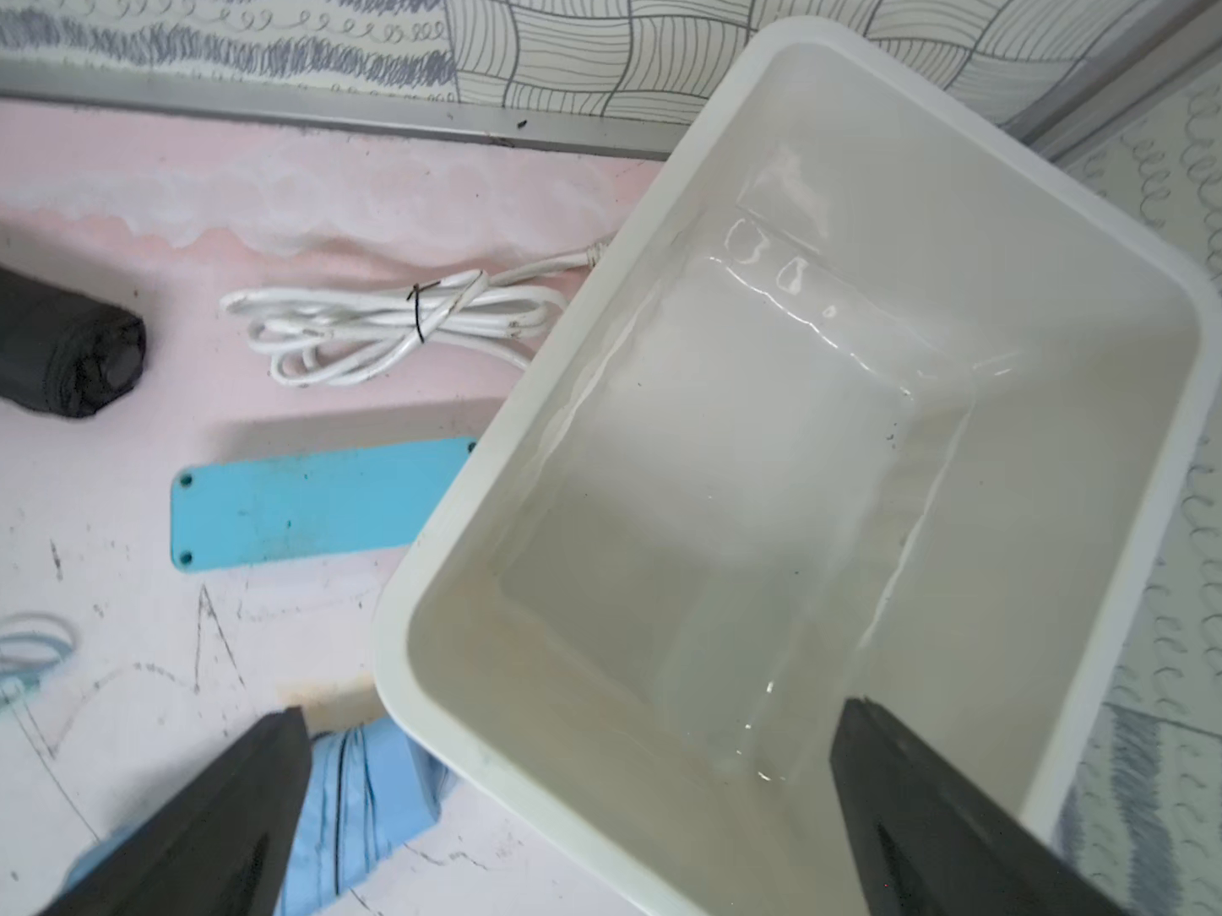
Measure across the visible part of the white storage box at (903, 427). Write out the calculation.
Physical size ≈ 29.2 cm
Opposite edges: (602, 876), (1070, 181)
Size in the image = √((1070 - 602)² + (876 - 181)²) = 838 px
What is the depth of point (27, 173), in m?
0.34
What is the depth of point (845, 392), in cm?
35.8
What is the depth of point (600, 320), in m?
0.20
